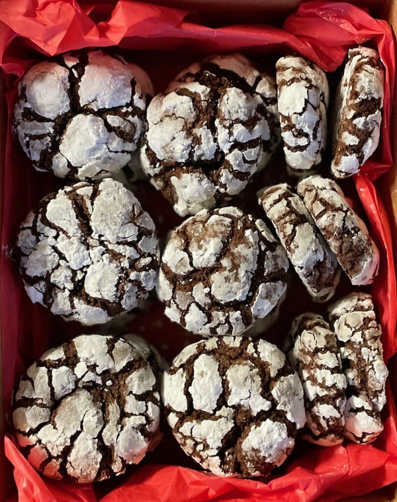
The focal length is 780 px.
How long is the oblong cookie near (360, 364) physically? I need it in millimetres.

About 67 millimetres

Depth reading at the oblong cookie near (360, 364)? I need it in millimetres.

About 345 millimetres

